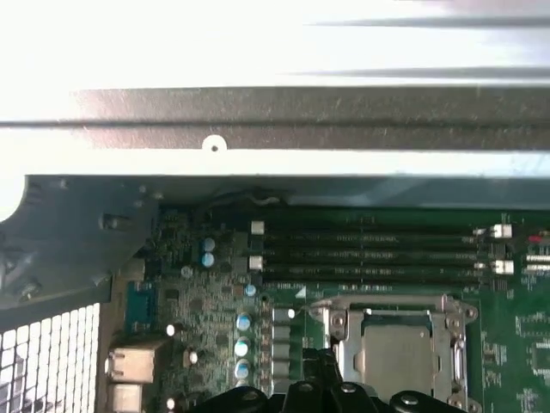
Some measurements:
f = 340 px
depth reading for pixel (x=455, y=214): 21.2cm
camera-to-pixel (x=259, y=243) distance: 19.6cm
farther object (the cpu cover at (x=344, y=345) | pixel (x=203, y=133)): The cpu cover at (x=344, y=345)
pixel (x=57, y=393) distance from viewpoint: 15.5cm
camera-to-pixel (x=236, y=144) distance: 7.1cm
pixel (x=392, y=201) / the cpu cover at (x=344, y=345) distance: 9.0cm
pixel (x=392, y=201) distance from lens: 20.7cm
